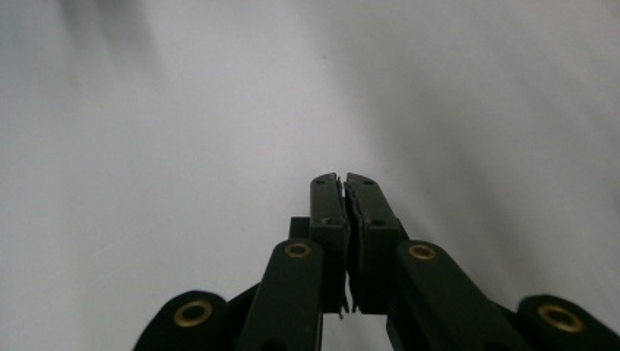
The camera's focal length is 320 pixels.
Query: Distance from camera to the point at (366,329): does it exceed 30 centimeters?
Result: no
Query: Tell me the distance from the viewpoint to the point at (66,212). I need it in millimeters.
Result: It's roughly 137 millimeters from the lens.
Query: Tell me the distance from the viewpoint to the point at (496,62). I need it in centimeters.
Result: Somewhere near 13.5 centimeters.
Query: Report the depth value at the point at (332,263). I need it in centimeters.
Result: 7.6 centimeters, roughly.
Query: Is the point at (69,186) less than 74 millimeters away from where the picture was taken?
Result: no
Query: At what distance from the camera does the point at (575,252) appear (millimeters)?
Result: 111 millimeters.
